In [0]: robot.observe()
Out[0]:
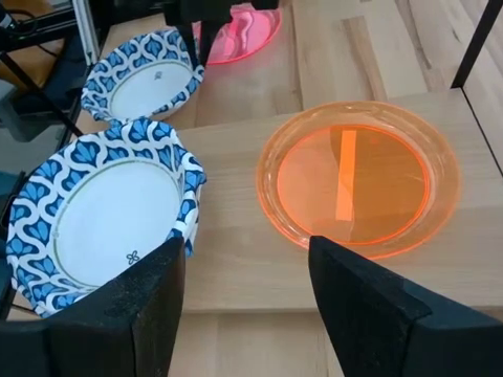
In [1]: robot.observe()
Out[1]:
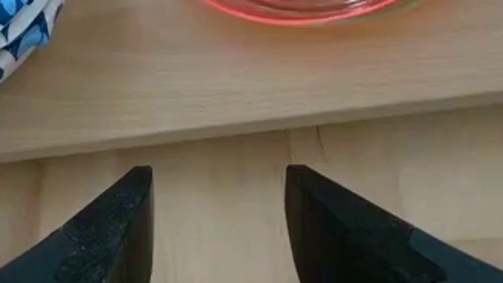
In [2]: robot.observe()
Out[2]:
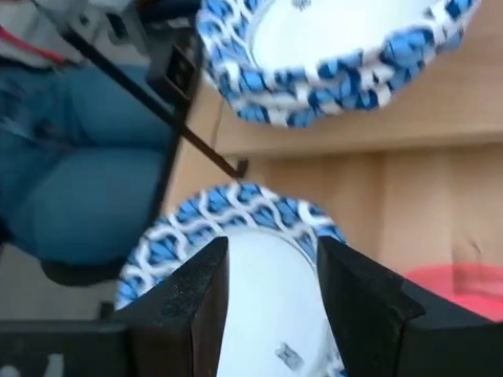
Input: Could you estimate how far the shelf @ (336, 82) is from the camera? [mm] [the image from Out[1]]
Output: Roughly 213 millimeters.
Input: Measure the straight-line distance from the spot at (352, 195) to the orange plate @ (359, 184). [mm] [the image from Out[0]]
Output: Roughly 13 millimeters in a straight line.
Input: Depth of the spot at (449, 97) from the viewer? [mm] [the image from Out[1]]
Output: Its depth is about 205 millimeters.
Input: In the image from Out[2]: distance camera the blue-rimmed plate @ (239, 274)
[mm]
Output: The camera is 267 millimeters from the blue-rimmed plate @ (239, 274).
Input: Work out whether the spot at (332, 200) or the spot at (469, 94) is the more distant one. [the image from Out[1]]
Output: The spot at (469, 94) is deeper.
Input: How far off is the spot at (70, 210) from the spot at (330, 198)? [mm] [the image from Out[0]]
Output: Straight line: 238 millimeters.
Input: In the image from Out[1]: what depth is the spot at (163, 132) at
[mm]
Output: Estimated at 218 millimeters.
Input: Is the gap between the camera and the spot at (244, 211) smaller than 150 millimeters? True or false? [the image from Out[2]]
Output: False.
